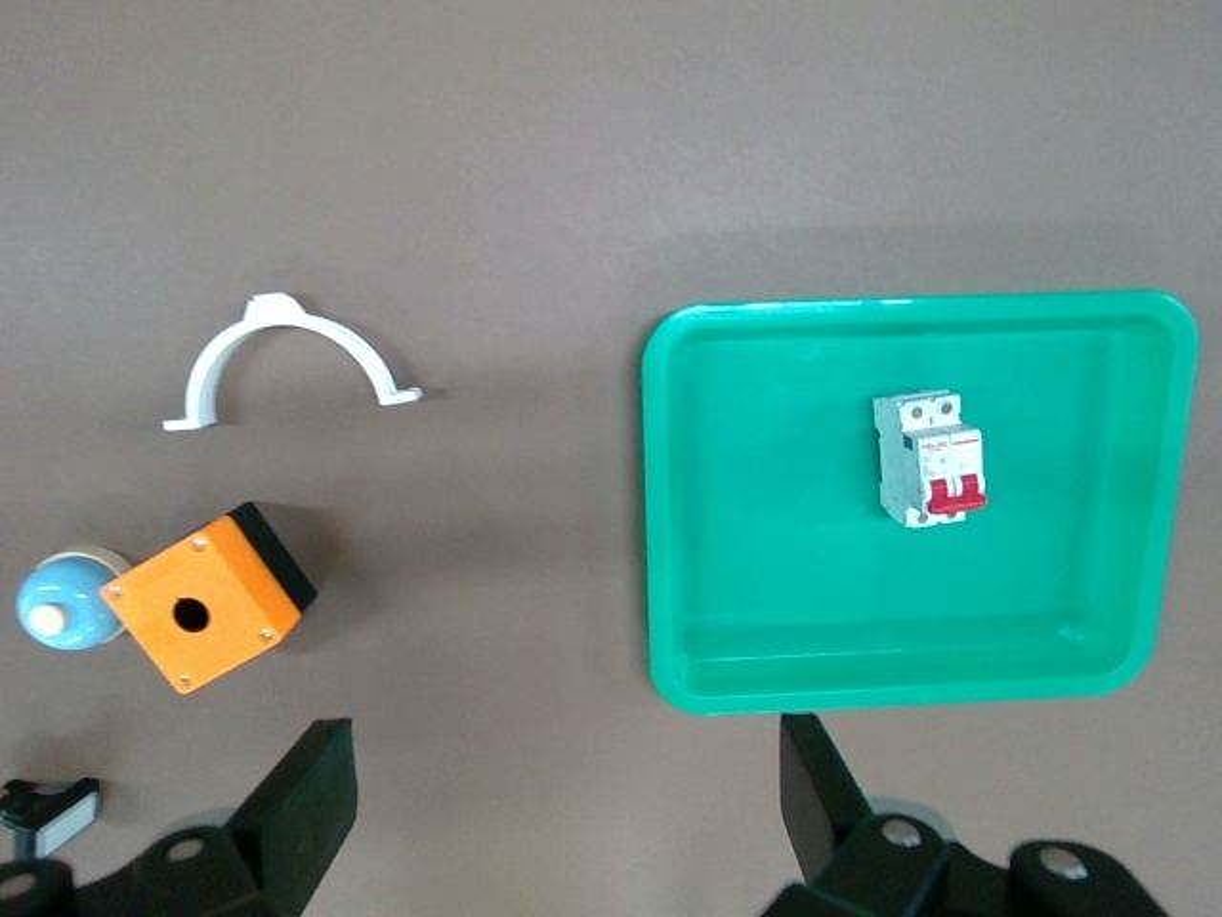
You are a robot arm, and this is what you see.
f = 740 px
Query: Estimate the offset from the camera to the circuit breaker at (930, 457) in centimetres, expressed along x right, y forward, z up.
Result: (17.5, 40.8, 0.2)
